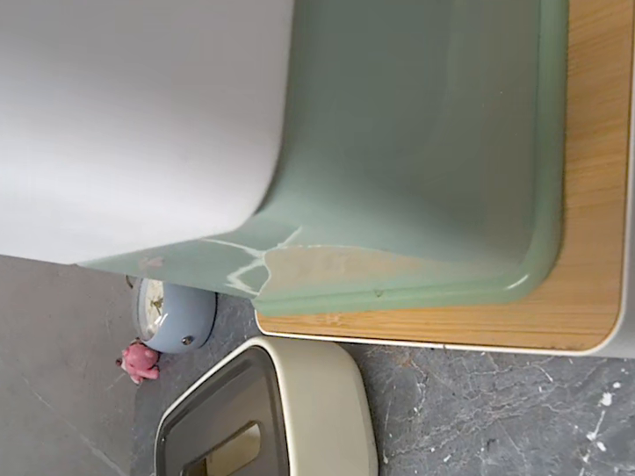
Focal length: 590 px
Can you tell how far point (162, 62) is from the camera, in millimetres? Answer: It's 117 mm away.
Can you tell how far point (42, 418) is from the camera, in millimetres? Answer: It's 736 mm away.
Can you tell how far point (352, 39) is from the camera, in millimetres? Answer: It's 143 mm away.
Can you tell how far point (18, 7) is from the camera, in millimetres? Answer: It's 105 mm away.
